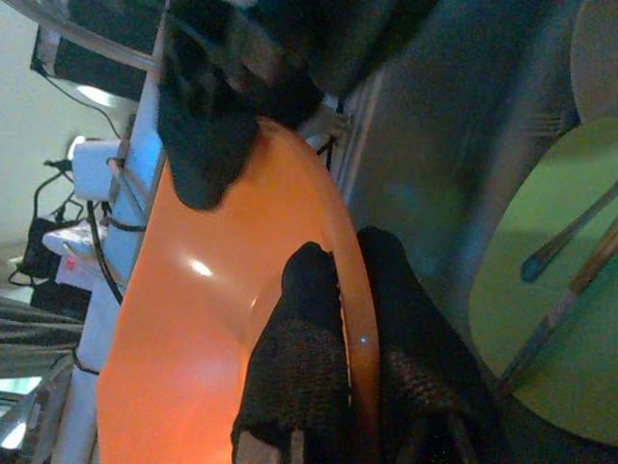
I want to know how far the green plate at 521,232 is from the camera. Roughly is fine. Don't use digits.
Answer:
Three hundred fifty-eight millimetres
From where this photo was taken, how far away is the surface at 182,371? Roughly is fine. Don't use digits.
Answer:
Two hundred twelve millimetres
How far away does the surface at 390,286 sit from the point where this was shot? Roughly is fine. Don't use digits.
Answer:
Seventy-four millimetres
